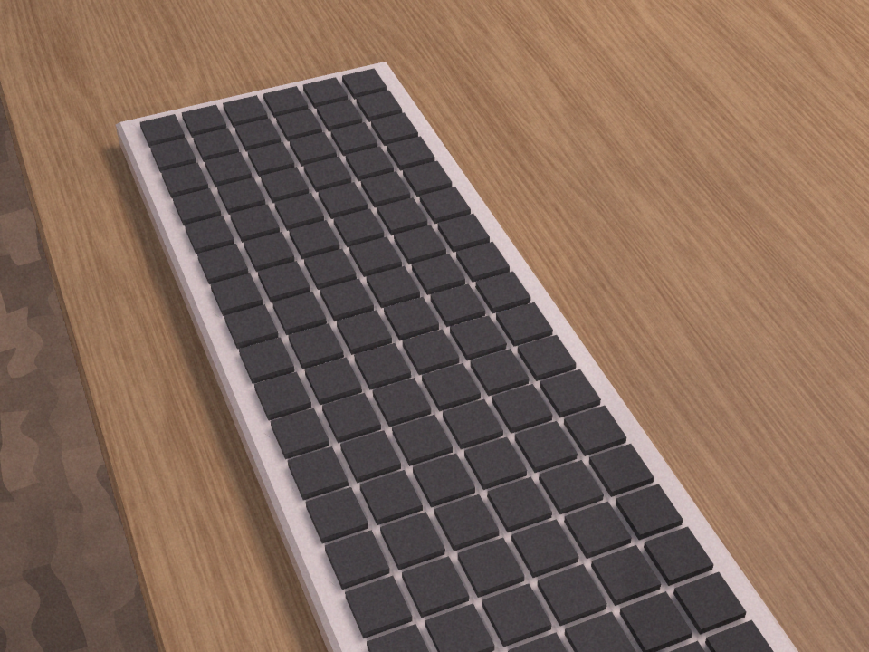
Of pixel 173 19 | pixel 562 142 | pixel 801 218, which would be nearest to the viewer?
pixel 801 218

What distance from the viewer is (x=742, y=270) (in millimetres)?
539

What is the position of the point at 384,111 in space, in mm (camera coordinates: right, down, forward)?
(-22, -96, 588)

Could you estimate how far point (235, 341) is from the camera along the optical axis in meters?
0.48

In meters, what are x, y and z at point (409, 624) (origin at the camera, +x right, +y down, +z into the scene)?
(-0.008, 0.091, 0.403)

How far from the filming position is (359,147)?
570 mm

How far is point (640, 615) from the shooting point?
0.40 m

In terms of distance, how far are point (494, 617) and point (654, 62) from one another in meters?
0.34

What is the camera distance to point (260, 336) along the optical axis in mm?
487

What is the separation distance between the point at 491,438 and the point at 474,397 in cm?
1.9

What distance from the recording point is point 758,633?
39.7cm

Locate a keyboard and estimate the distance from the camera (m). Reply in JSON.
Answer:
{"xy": [421, 391], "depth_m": 0.467}

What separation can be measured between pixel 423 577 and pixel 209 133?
250mm

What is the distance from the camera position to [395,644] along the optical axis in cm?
39.4

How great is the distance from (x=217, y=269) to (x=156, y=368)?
0.150 ft

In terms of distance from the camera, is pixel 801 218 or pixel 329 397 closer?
pixel 329 397

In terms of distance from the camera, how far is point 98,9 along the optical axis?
681 mm

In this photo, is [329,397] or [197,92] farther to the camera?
[197,92]
